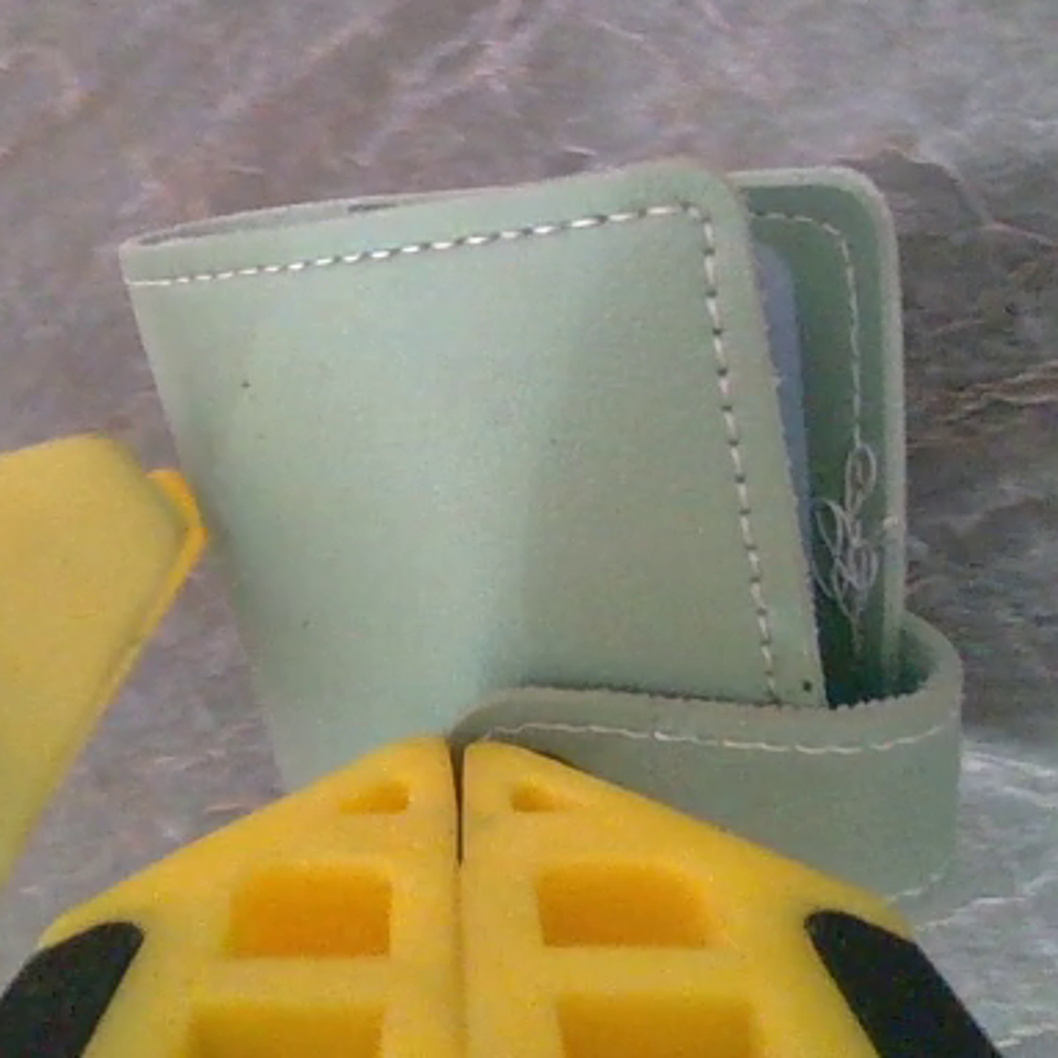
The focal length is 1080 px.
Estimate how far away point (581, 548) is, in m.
0.09
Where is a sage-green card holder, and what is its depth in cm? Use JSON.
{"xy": [545, 451], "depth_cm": 9.3}
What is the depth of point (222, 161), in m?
0.23
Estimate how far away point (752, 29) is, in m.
0.15
